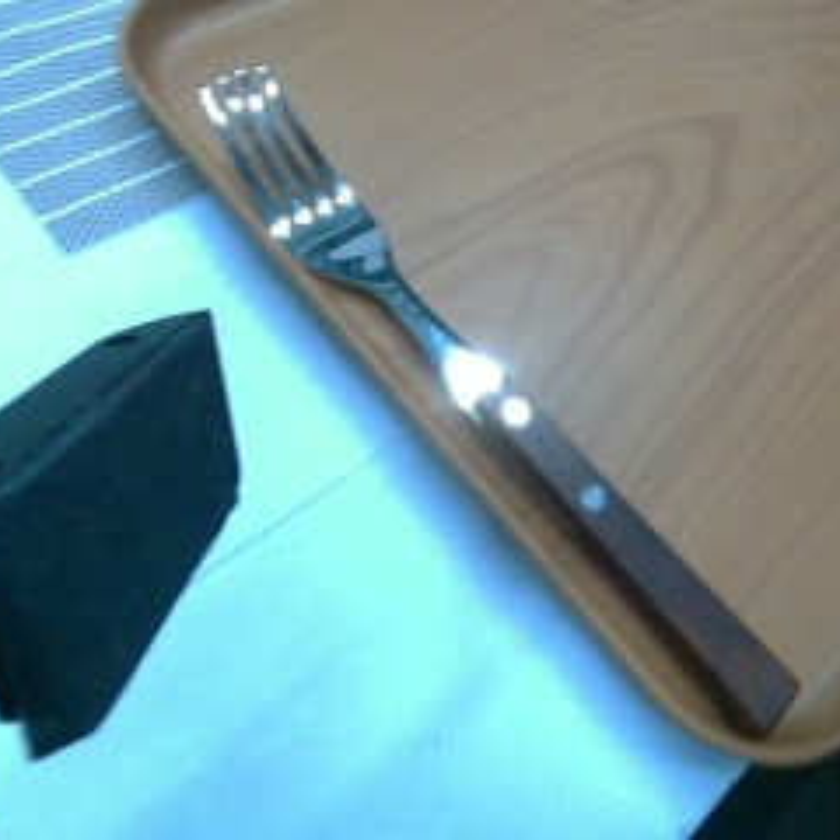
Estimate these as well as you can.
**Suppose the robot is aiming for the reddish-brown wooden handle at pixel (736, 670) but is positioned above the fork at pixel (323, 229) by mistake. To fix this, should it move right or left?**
right

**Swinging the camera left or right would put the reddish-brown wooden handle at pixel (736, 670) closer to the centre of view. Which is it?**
right

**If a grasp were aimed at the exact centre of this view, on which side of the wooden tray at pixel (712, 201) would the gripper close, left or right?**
left

